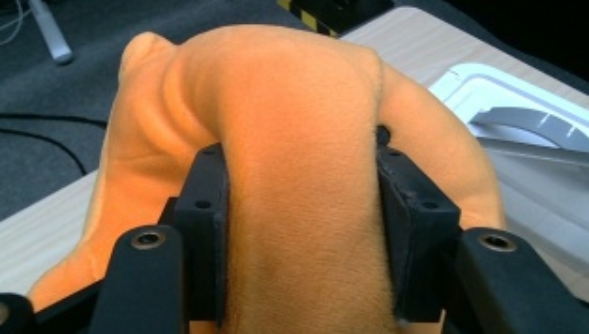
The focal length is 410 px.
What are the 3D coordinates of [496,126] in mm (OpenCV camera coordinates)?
(198, -40, 415)

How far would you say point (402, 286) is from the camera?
3.24 inches

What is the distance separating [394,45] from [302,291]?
486 millimetres

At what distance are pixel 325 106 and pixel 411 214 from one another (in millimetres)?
32

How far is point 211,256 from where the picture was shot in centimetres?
7.6

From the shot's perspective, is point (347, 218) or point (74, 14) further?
point (74, 14)

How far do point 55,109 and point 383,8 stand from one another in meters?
1.293

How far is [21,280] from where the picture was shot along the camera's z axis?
327 mm

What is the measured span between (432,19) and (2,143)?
4.309 feet

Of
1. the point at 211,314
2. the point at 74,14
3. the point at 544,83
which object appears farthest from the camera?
the point at 74,14

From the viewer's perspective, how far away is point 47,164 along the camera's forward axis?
1182 mm

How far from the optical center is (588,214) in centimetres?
37.5

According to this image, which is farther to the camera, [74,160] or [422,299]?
[74,160]

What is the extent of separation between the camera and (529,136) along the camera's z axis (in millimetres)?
387

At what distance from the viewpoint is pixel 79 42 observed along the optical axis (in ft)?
5.035

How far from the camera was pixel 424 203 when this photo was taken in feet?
0.263

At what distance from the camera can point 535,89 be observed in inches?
18.30

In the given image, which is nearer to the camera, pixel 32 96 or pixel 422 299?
pixel 422 299

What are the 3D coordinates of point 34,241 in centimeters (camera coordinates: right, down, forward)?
(-23.5, 6.7, 34.9)

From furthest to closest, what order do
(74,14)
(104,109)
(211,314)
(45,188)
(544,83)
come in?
1. (74,14)
2. (104,109)
3. (45,188)
4. (544,83)
5. (211,314)

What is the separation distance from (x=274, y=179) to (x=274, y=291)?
0.024 metres

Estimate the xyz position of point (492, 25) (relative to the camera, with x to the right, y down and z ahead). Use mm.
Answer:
(645, -465, 1366)

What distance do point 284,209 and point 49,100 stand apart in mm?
1536
